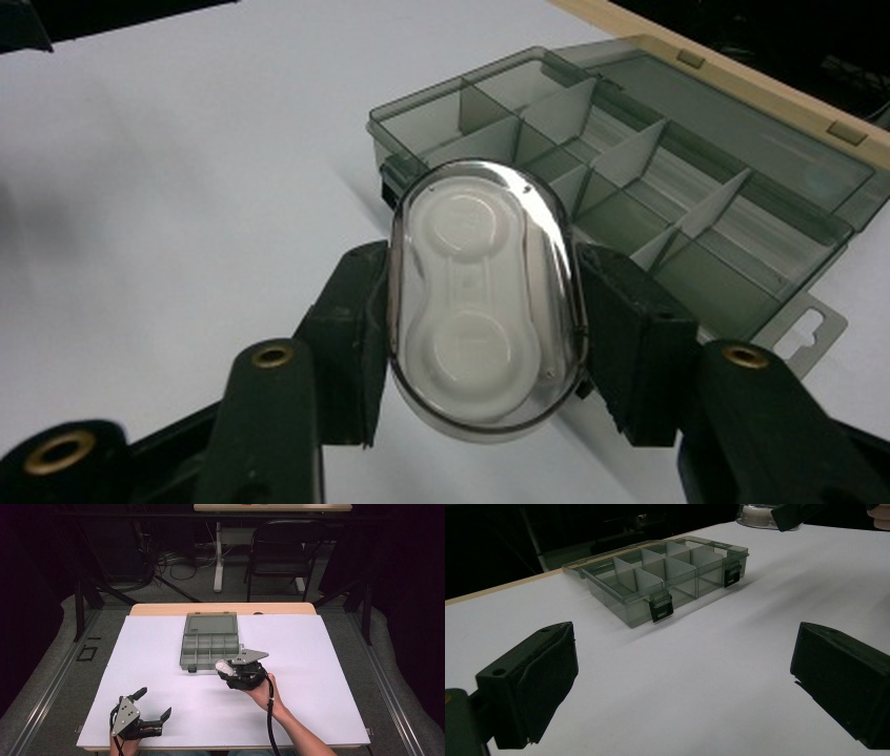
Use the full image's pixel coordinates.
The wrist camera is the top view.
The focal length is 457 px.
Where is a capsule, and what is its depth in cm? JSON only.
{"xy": [483, 301], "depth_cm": 7.9}
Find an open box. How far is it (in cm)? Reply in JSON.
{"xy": [641, 179], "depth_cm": 26.9}
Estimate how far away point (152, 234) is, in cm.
23.5
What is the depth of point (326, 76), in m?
0.34
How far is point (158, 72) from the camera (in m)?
0.33
